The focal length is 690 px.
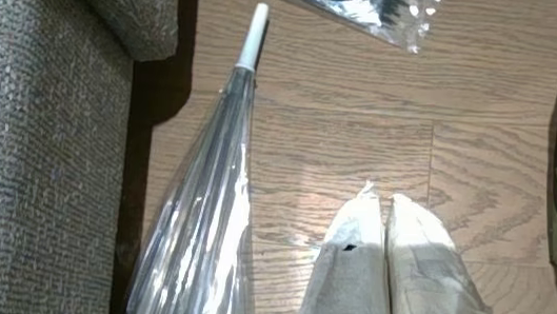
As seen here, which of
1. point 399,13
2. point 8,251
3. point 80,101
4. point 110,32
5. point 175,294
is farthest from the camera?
point 399,13

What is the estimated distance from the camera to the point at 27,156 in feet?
1.178

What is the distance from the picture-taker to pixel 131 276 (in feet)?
2.066

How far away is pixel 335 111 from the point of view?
0.663 m

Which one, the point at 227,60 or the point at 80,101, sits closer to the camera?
the point at 80,101

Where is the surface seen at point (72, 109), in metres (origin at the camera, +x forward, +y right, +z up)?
(0.423, -0.123, 0.027)

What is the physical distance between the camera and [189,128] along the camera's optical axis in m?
0.673

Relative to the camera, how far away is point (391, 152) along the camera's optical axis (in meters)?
0.650

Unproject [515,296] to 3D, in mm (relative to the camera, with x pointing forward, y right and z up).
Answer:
(611, 220, -129)

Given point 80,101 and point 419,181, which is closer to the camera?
point 80,101

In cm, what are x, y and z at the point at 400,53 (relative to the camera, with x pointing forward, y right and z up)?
(67.1, 11.8, 9.8)

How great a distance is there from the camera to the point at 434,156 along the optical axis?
2.121 ft

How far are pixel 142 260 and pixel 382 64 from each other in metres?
0.293

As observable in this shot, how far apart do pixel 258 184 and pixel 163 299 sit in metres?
0.139

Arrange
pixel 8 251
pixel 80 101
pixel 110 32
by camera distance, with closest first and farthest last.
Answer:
pixel 8 251 → pixel 80 101 → pixel 110 32

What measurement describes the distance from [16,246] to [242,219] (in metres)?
0.291

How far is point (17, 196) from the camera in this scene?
0.351 metres

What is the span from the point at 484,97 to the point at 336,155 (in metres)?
0.153

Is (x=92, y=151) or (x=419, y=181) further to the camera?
(x=419, y=181)

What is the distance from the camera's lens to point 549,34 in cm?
66.6

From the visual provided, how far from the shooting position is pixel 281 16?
0.688m

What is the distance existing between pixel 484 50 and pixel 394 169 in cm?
14.7

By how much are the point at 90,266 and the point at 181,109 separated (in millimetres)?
247
